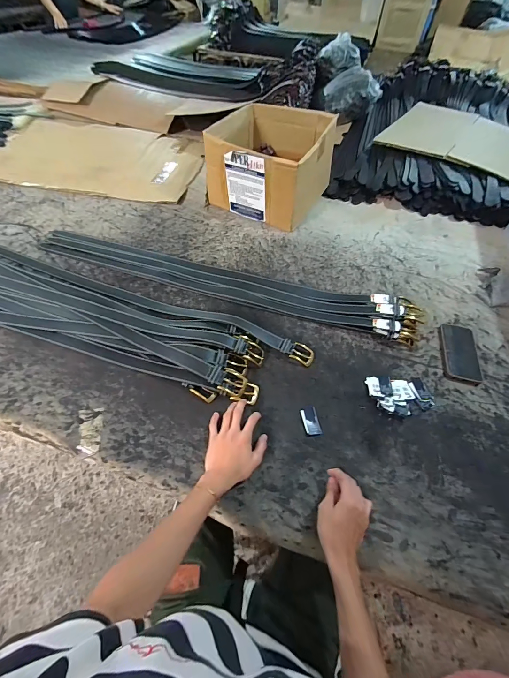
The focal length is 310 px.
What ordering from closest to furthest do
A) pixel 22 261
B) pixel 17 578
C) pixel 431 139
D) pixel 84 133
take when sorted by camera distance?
pixel 22 261, pixel 17 578, pixel 431 139, pixel 84 133

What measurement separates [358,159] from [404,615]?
1723 millimetres

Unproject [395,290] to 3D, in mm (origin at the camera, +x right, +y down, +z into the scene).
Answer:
(411, -143, 891)

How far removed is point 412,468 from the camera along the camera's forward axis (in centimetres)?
58.7

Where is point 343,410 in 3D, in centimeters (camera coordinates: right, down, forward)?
(18.9, 15.3, 65.2)

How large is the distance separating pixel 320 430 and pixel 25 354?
67.5 centimetres

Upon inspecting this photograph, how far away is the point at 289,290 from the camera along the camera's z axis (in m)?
0.876

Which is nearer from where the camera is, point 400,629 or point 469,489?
point 469,489

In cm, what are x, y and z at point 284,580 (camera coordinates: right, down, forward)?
(5.6, 45.8, 57.7)

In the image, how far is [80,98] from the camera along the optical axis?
1510 millimetres

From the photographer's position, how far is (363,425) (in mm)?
632

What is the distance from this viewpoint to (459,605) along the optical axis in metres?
0.469

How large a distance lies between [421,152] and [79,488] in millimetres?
1921

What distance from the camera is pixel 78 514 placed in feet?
3.846

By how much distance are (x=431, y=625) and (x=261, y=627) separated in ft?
3.098

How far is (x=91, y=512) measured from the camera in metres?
1.180

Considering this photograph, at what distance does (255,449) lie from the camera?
576 millimetres

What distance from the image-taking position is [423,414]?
0.654m

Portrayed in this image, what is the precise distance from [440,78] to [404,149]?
670 mm

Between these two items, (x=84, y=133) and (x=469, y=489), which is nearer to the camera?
(x=469, y=489)

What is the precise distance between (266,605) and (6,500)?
1.181 m

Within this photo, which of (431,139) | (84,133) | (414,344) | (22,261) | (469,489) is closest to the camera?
(469,489)

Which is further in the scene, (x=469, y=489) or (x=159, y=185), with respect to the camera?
(x=159, y=185)
